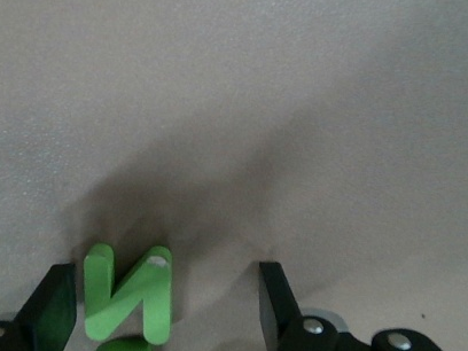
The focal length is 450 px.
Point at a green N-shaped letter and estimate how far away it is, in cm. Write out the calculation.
Position in the image: (148, 283)
Edge pixels: (85, 294), (171, 294)
Apparent size = 171 - 85 = 86 px
Actual size ≈ 2.8 cm
Distance from the camera = focal length · actual size / apparent size = 450 · 2.8 / 86 = 14.7 cm
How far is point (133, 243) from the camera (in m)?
0.15
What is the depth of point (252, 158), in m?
0.15
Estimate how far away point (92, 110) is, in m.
0.15
